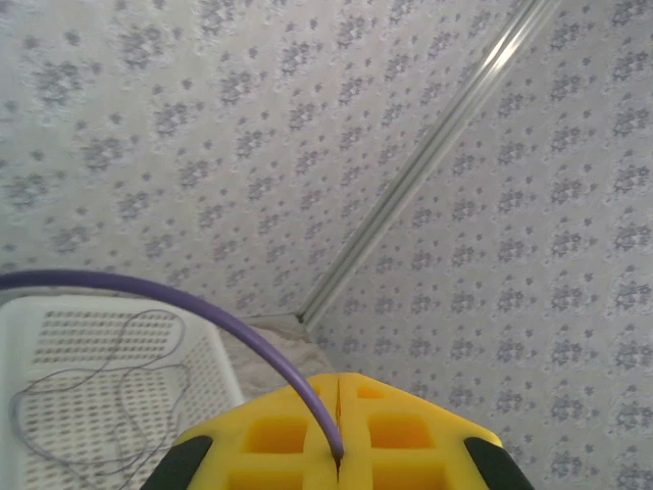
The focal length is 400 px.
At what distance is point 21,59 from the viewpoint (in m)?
0.36

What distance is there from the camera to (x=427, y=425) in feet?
0.22

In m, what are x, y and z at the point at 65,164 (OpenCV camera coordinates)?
(-0.295, -0.090, 0.440)

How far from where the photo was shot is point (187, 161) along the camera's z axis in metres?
0.53

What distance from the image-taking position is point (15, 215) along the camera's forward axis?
0.45 metres

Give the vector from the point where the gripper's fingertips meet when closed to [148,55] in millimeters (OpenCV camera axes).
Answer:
(-192, -233, 321)

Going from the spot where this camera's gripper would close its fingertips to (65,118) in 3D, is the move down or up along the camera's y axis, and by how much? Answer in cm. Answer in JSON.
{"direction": "up", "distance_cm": 16.6}

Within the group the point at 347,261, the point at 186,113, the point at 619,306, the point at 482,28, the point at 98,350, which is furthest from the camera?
the point at 347,261

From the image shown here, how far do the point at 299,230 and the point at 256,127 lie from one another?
0.835 feet

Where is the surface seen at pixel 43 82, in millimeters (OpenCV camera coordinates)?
(-275, -156, 378)

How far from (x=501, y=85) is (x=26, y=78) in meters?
0.70

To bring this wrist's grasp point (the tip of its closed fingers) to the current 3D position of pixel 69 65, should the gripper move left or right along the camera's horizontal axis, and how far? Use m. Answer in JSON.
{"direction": "left", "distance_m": 0.254}

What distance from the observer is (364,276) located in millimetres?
895

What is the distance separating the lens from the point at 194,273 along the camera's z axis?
675mm

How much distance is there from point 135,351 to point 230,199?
0.864 ft

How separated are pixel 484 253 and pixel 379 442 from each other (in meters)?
0.71

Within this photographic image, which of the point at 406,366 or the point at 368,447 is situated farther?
the point at 406,366

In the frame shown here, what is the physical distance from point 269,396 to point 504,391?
2.366 feet

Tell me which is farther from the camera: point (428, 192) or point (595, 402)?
point (428, 192)

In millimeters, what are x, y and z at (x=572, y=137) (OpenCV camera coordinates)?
(393, -176, 646)

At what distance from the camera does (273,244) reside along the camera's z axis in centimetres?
74.8

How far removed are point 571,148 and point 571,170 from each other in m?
0.04

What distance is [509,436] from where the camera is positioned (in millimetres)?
677

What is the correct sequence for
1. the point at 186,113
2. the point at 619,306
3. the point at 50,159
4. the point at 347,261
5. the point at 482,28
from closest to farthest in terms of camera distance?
the point at 50,159, the point at 186,113, the point at 619,306, the point at 482,28, the point at 347,261

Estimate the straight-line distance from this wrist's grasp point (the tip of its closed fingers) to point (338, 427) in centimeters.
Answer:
2.7

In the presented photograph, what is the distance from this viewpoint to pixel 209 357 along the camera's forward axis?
579 mm

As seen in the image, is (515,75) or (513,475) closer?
(513,475)
